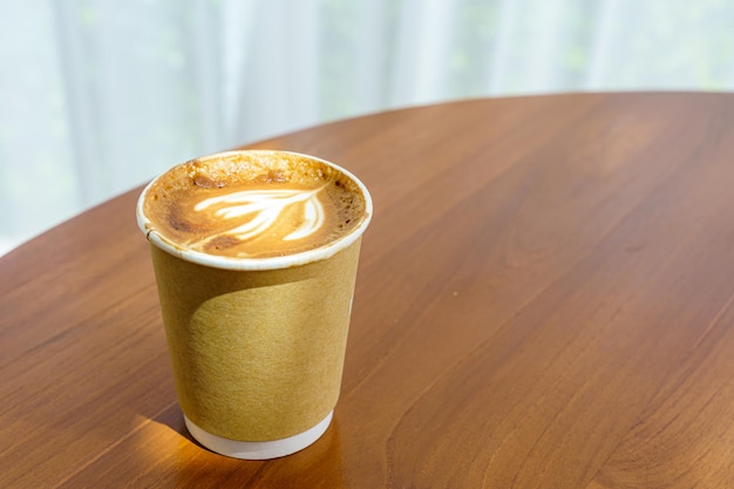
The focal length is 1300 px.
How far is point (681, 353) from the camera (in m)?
0.55
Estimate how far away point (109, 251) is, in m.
0.60
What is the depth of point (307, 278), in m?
0.44
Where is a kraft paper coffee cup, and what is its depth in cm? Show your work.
Location: (257, 334)
Endpoints: (250, 459), (266, 151)
Span in the image = sqrt((266 - 250)**2 + (459 - 151)**2) = 308 px
Actual span ~ 10.8 cm
Depth = focal length * actual span / span in the image = 1300 * 10.8 / 308 = 45.6 cm
